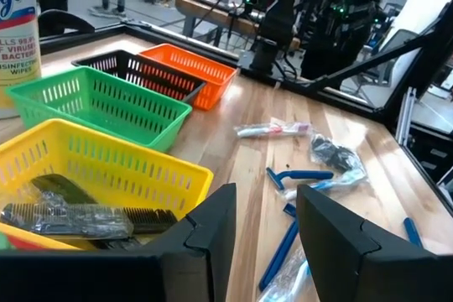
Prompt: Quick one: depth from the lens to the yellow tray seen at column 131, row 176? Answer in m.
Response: ~0.259 m.

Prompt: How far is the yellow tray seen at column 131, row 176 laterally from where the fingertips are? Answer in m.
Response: Left: 0.119 m.

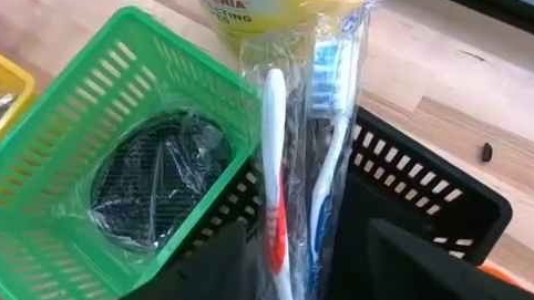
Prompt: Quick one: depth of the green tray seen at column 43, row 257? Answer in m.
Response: ~0.202 m.

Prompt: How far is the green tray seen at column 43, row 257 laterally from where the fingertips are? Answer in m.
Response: Left: 0.144 m.

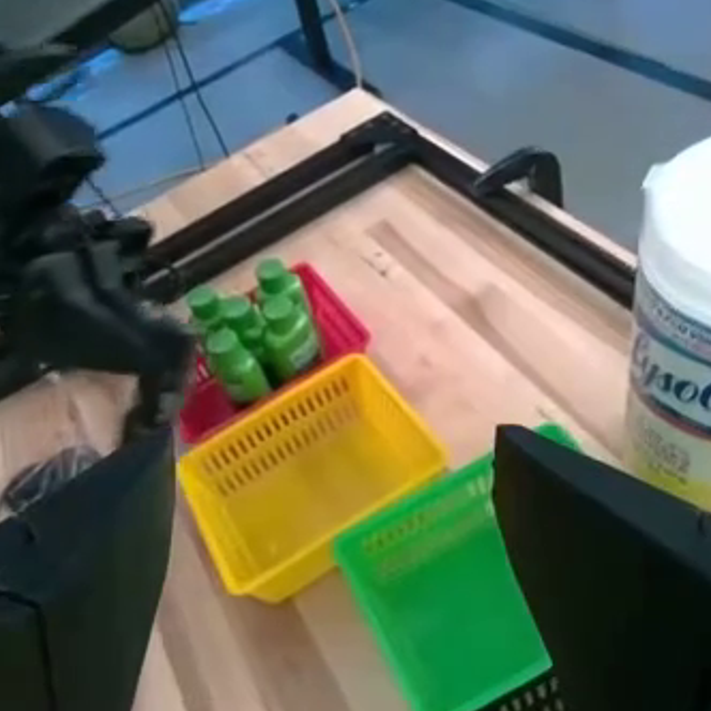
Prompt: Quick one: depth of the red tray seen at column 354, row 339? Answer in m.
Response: ~0.522 m.

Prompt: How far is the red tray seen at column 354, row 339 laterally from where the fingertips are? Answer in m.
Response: Right: 0.044 m.

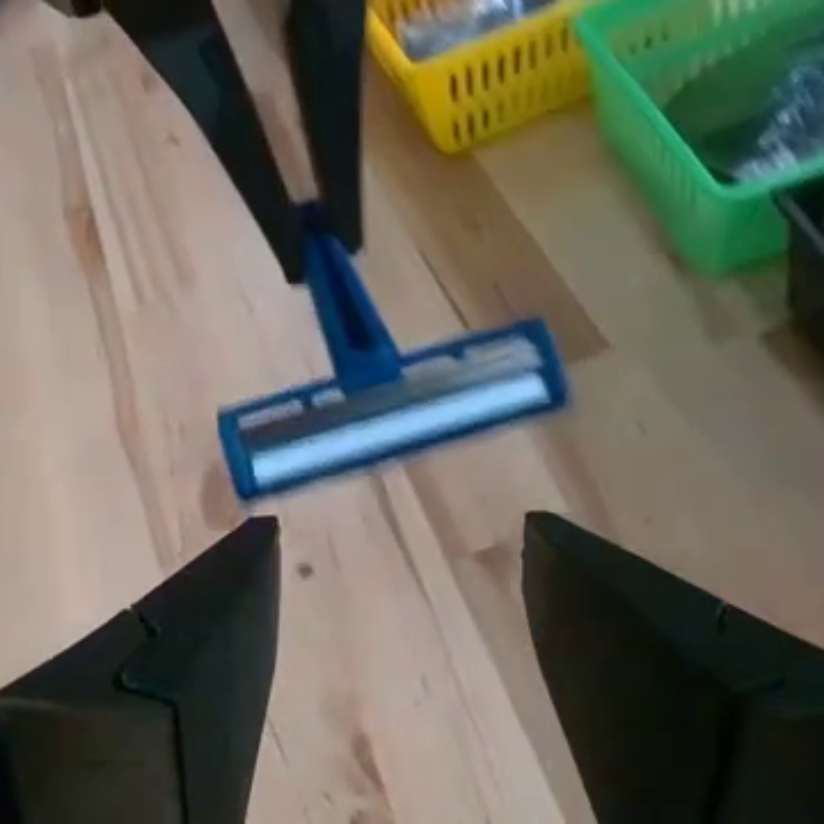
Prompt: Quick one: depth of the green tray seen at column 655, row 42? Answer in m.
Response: ~0.296 m.

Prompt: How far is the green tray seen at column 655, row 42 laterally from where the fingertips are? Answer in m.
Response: Right: 0.115 m.

